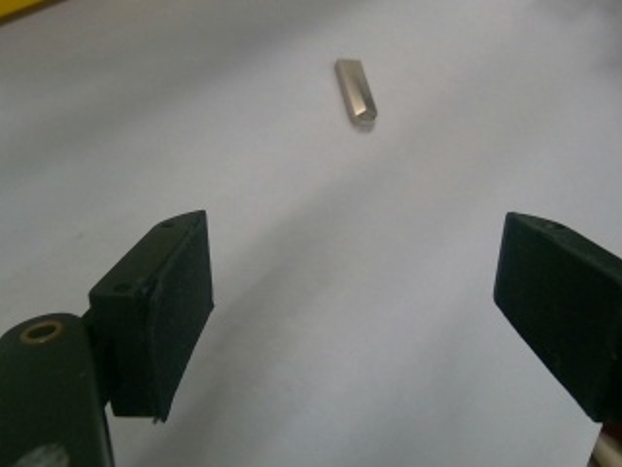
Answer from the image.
### From this vantage point, how far off is the pin at (356, 92)?
7.8 inches.

### From this vantage point, how far off is the spot at pixel (212, 106)?
7.0 inches.

### From this vantage point, how far off is the spot at pixel (207, 185)?
6.4 inches.

### From this vantage point, how far off is the spot at pixel (203, 156)?
6.6 inches.

### From this vantage point, how far off is the spot at pixel (601, 351)?
2.8 inches.

### From this vantage point, how far off is the spot at pixel (55, 61)?
6.5 inches.

